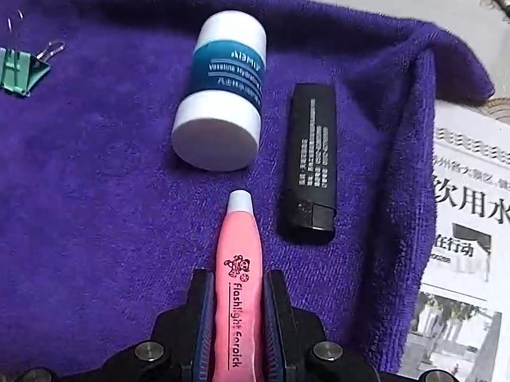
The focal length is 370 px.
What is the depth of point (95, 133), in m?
0.178
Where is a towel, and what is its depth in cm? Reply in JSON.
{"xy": [88, 210], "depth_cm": 15.5}
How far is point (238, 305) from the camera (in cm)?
11.7
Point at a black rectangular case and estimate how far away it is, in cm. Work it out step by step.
Pixel: (307, 163)
Endpoints: (285, 163), (336, 163)
Size in pixels = 336 − 285 = 51 px
Real size ≈ 2.1 cm
Depth = focal length × real size / size in pixels = 370 × 2.1 / 51 = 15.2 cm
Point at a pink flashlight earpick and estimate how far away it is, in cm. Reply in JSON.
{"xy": [238, 293], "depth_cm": 12.0}
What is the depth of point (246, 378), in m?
0.103
